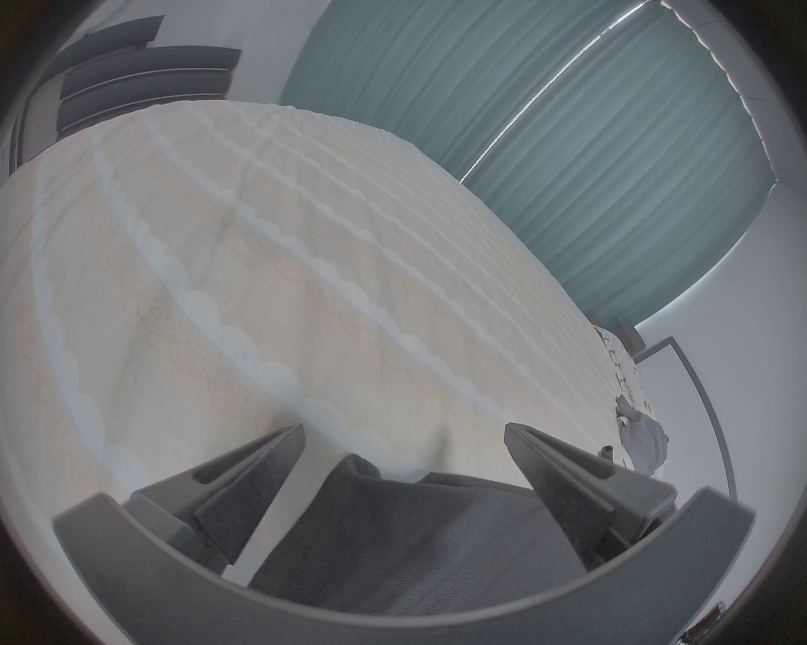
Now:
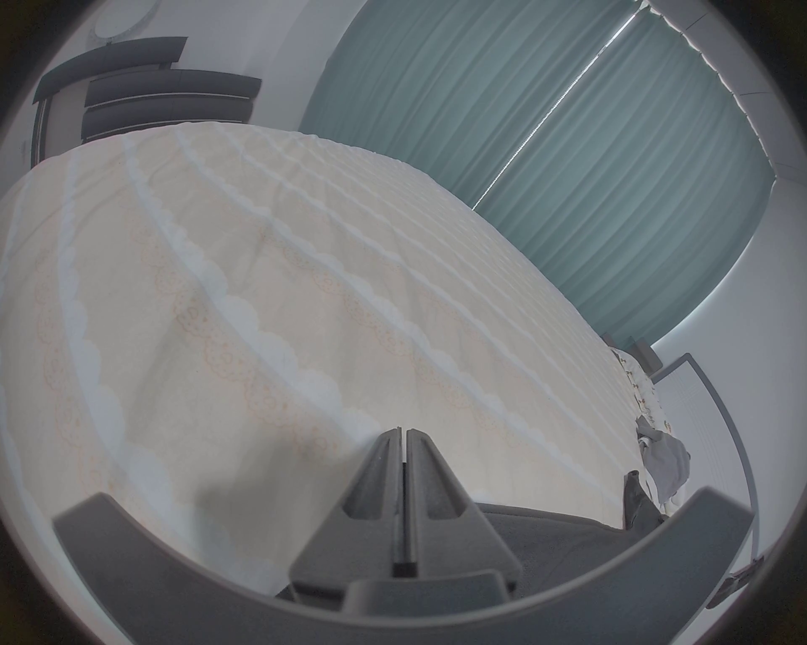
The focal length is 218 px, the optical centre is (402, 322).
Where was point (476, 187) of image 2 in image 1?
[465, 159]
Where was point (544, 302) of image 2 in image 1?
[528, 279]
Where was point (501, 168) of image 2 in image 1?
[492, 140]
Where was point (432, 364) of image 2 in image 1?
[399, 349]
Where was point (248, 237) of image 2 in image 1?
[210, 225]
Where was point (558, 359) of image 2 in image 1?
[538, 338]
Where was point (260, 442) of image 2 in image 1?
[225, 436]
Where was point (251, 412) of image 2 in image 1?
[215, 408]
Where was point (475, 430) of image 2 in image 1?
[442, 415]
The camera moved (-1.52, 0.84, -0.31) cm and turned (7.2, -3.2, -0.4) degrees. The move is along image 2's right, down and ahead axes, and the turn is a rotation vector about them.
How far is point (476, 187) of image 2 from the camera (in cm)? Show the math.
Same point in image 1: (465, 159)
Lens distortion: too large to triangulate
Estimated depth ≈ 119.1 cm
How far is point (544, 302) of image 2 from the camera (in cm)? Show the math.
Same point in image 1: (528, 279)
Lens distortion: too large to triangulate
Estimated depth ≈ 52.9 cm
